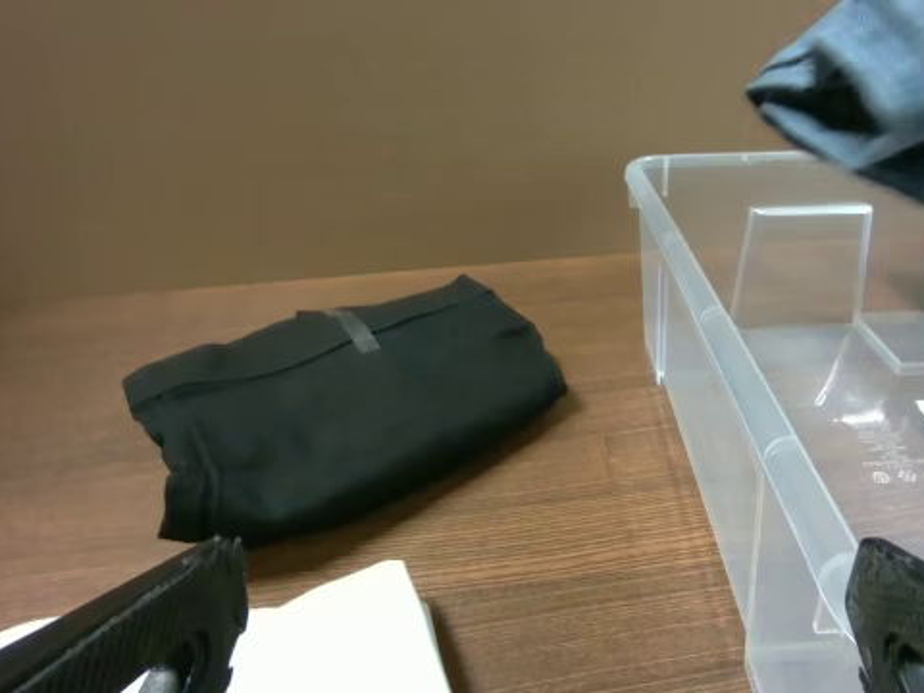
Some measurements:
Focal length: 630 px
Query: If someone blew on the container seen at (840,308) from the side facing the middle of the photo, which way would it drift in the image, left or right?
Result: Right.
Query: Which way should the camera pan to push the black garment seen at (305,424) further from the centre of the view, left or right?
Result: Right.
